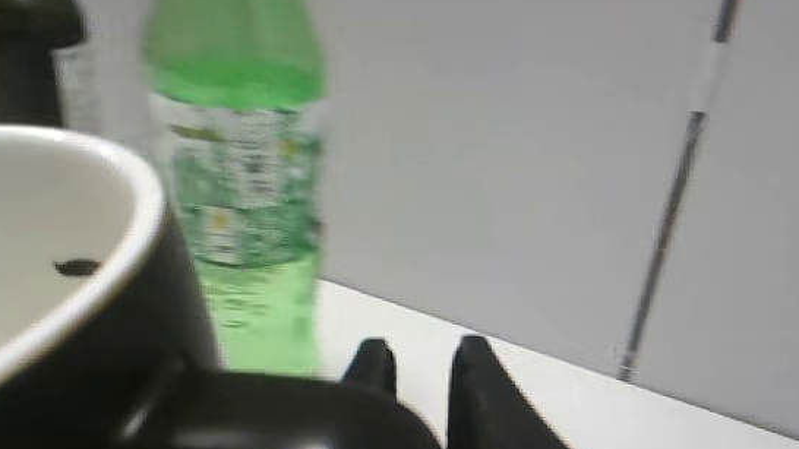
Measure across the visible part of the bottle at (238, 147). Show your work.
Real size ≈ 5.6 cm
Edges: (154, 147), (321, 147)
Apparent size = 321 - 154 = 167 px
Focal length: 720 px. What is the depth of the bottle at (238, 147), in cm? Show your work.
Distance from the camera = focal length · real size / apparent size = 720 · 5.6 / 167 = 24.1 cm
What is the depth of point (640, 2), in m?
0.30
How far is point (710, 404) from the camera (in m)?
0.37
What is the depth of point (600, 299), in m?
0.37
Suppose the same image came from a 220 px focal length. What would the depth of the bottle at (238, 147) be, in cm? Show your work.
Distance from the camera = focal length · real size / apparent size = 220 · 5.6 / 167 = 7.4 cm
